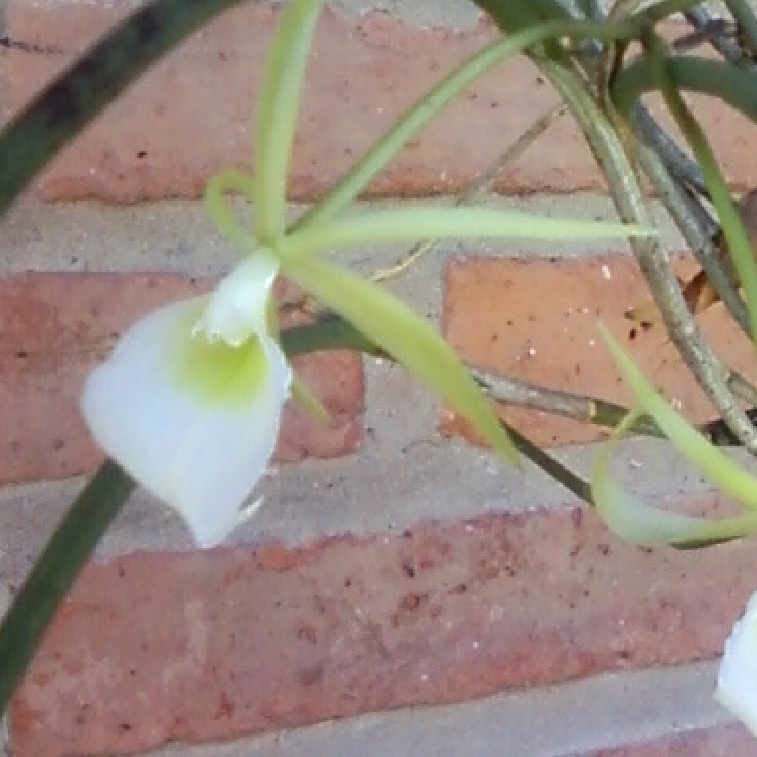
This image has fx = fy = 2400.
Question: From the image, estimate how long the white petal seen at (195, 402) really is. Answer in centimetres. Digits only.
Answer: 3.8

Question: How wide is the white petal seen at (195, 402), so I know how far to open the claw, in centimetres? Digits only.
Answer: 2.5

Question: How far off is the white petal seen at (195, 402) from whoever took this picture, in centimetres? Digits only.
Answer: 30.9

